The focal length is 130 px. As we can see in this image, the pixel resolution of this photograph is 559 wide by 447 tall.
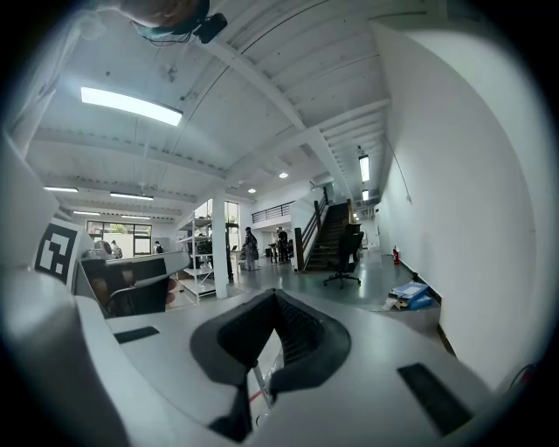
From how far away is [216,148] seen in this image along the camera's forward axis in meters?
1.986

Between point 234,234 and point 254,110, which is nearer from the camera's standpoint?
point 254,110

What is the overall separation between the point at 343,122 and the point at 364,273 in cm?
288.3

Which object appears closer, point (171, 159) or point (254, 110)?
point (254, 110)

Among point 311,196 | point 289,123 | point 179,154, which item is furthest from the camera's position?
point 311,196

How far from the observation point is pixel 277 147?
1862 mm

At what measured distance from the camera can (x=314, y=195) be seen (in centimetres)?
519.7

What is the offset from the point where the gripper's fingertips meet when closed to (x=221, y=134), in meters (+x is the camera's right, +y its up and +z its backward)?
(-0.869, 1.476, -1.613)

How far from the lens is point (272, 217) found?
640.0 cm

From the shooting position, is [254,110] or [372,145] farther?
[372,145]

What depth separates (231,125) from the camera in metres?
1.584

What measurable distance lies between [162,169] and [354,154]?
13.330 ft

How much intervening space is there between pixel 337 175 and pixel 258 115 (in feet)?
7.355

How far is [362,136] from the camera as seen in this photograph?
1846 mm

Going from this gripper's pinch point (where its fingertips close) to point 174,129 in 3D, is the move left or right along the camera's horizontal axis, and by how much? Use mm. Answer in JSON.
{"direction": "left", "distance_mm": 1516}

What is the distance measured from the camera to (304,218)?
13.732 ft

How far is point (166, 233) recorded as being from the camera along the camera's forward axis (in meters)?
5.021

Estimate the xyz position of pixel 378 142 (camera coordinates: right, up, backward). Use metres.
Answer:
(1.941, 1.622, -1.936)

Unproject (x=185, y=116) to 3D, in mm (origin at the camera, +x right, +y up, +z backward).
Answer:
(-1236, 1475, -1245)

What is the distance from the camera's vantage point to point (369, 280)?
79.75 inches

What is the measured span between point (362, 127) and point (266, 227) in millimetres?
5525

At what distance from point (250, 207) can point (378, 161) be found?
5.684 metres

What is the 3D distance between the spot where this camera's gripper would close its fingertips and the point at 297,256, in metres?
3.578

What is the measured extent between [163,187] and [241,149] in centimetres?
243.5

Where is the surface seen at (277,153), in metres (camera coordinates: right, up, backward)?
(-0.012, 1.186, -1.975)

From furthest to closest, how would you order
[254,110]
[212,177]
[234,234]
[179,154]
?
[234,234]
[212,177]
[179,154]
[254,110]

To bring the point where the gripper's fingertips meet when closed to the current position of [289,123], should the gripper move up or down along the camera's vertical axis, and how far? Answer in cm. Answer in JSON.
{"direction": "up", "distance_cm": 156.5}
